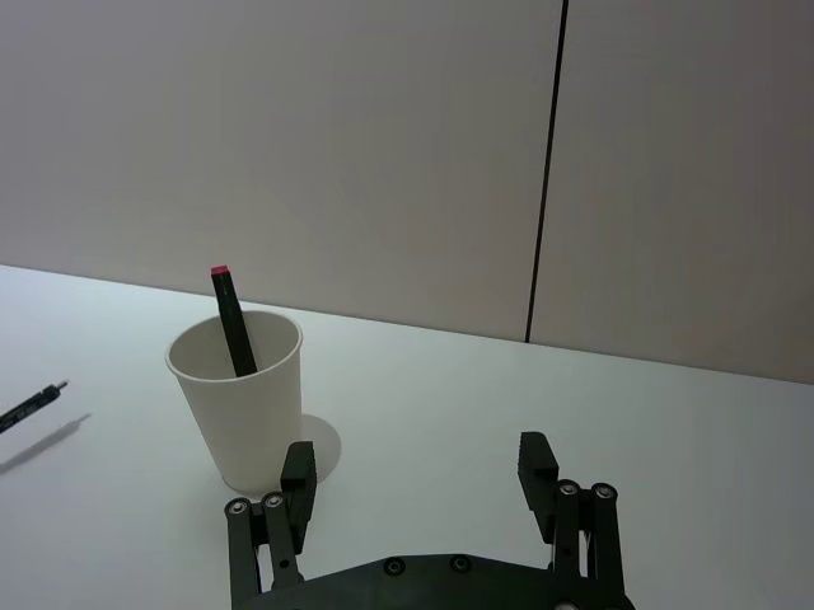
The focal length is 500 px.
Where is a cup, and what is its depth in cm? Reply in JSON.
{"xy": [241, 407], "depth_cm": 31.2}
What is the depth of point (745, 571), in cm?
31.2
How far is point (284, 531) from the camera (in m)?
0.142
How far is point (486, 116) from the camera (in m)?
0.432
